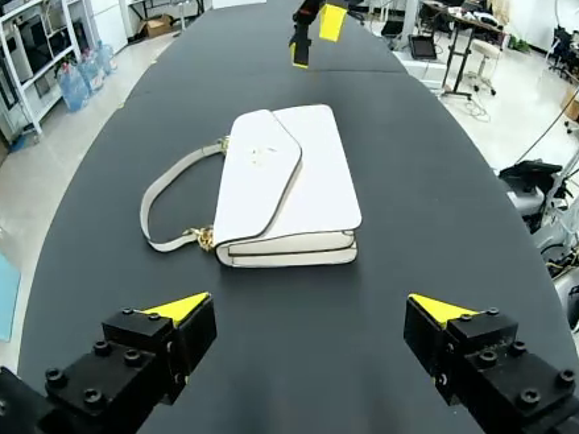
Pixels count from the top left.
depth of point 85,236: 31 centimetres
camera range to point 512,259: 26 centimetres
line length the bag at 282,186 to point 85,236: 29 centimetres
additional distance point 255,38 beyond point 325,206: 49 centimetres
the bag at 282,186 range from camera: 26 centimetres
